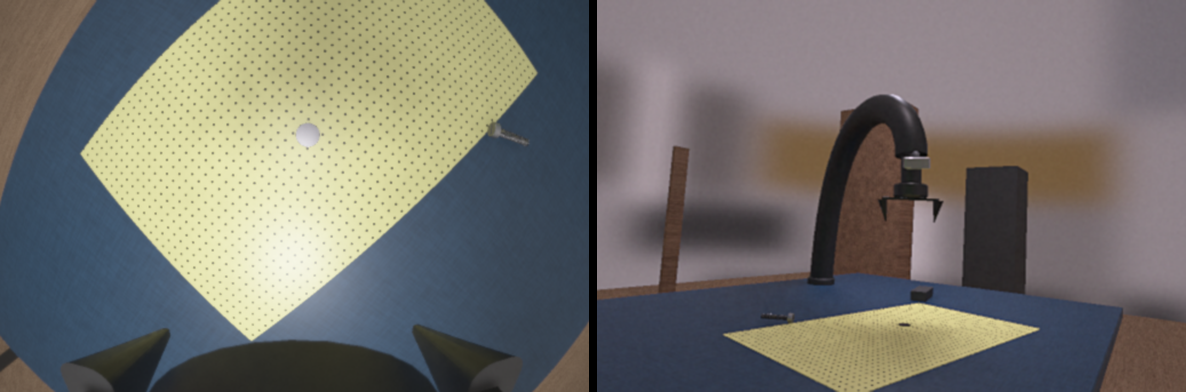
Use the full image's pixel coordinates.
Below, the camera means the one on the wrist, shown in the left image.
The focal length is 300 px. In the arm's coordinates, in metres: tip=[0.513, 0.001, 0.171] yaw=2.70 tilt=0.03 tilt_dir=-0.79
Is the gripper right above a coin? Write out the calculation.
Coin: pixel (308, 135)
Going straight down, the gripper lands at: (295, 226)
Gap right in the image ≈ 0.016 m
Gap up in the image ≈ 0.096 m
Image right, in the arm's axes = (cos(yaw), sin(yaw)) = (cos(2.70), sin(2.70)) = (-0.904, 0.427)
Image up, in the arm's axes = (-sin(yaw), cos(yaw)) = (-0.427, -0.904)
Move = gap right * image right + gap up * image up = 0.016 * (-0.904, 0.427) + 0.096 * (-0.427, -0.904) = (-0.055, -0.080) m
New position = tip + move = (0.513, 0.001) + (-0.055, -0.080) = (0.458, -0.079) m
Length of the move = sqrt((-0.055)^2 + (-0.080)^2) = 0.097 m
Lined up (within 0.02 m)? 0.097 >= 0.02, so no
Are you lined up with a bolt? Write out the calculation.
Bolt: pixel (496, 131)
Going straight down, the gripper lands at: (295, 226)
Gap right in the image ≈ 0.234 m
Gap up in the image ≈ 0.109 m
Image right, in the arm's axes = (cos(yaw), sin(yaw)) = (cos(2.70), sin(2.70)) = (-0.904, 0.427)
Image up, in the arm's axes = (-sin(yaw), cos(yaw)) = (-0.427, -0.904)
Move = gap right * image right + gap up * image up = 0.234 * (-0.904, 0.427) + 0.109 * (-0.427, -0.904) = (-0.258, 0.001) m
New position = tip + move = (0.513, 0.001) + (-0.258, 0.001) = (0.255, 0.002) m
Length of the move = sqrt((-0.258)^2 + 0.001^2) = 0.258 m
Lined up (within 0.02 m)? 0.258 >= 0.02, so no
